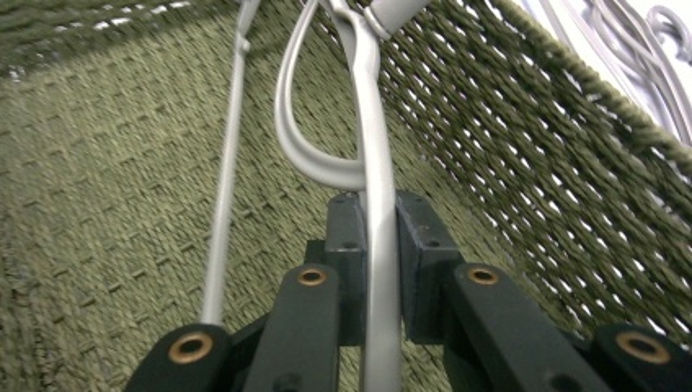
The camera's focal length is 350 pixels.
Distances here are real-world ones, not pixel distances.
| Euclidean the spot at (309, 182)–the spot at (33, 366) | 16.3 cm. |
| the spot at (146, 237) → the spot at (452, 123) length | 19.1 cm. |
| depth at the spot at (526, 214) | 20.4 cm. |
| measured depth of the spot at (44, 131) | 21.4 cm. |
| closest between the spot at (465, 41) and the spot at (452, 123) | The spot at (465, 41). |
